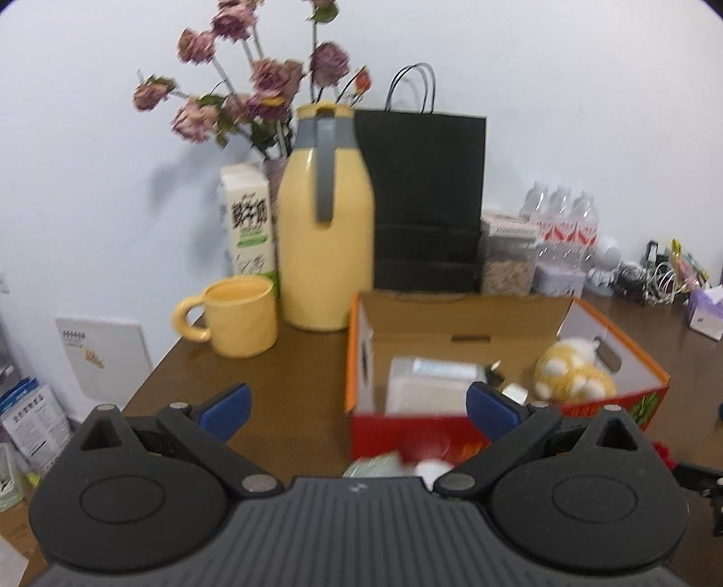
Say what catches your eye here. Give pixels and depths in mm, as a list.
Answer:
- brown table [280, 384]: 364 mm
- whitish rectangular pack [429, 384]: 268 mm

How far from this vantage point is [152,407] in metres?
0.307

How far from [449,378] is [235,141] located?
61.8cm

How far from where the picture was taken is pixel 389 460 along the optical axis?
20.8 cm

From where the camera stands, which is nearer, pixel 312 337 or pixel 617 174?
pixel 312 337

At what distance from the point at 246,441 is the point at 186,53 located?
1.813 ft

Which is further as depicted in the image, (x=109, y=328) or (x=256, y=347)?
(x=109, y=328)

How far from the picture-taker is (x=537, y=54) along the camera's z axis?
50.1 centimetres

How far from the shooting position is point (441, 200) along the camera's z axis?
0.543m

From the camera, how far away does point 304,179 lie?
0.404m

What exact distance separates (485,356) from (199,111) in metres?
0.520

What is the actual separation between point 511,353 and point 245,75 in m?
0.705

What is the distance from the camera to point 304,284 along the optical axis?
0.452 metres

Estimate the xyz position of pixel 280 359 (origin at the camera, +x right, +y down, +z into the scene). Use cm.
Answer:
(-9.8, 7.2, 40.8)

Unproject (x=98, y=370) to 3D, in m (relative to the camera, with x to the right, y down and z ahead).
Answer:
(-0.867, 0.229, 0.858)

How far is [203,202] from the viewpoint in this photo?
66.2 centimetres

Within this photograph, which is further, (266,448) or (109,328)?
(109,328)

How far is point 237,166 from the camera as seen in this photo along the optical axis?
49.9 cm
